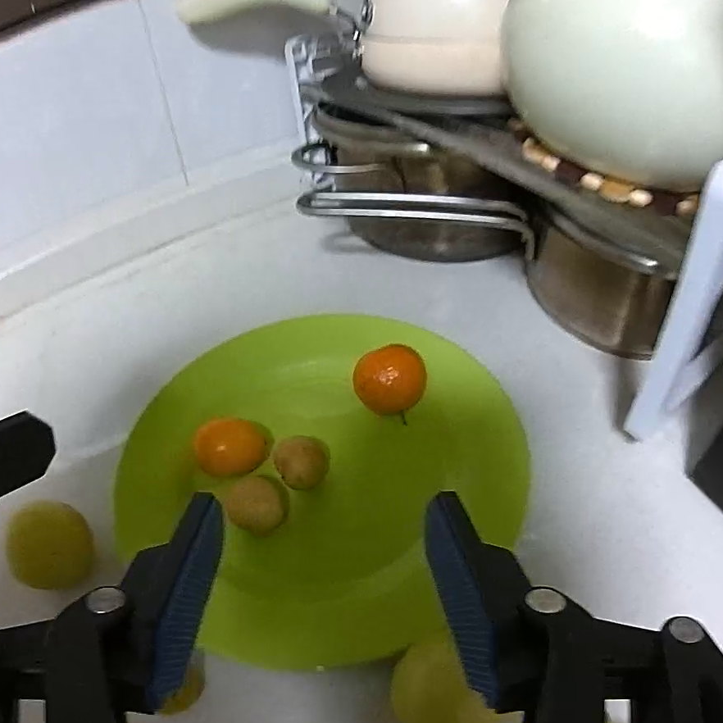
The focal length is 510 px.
Q: The dull yellow fruit seen at [300, 460] wider than 1.5 cm? Answer yes or no.
A: yes
Q: Moving the dull yellow fruit seen at [300, 460] toward the green plate seen at [337, 585]: up or down, as seen in the picture?
A: down
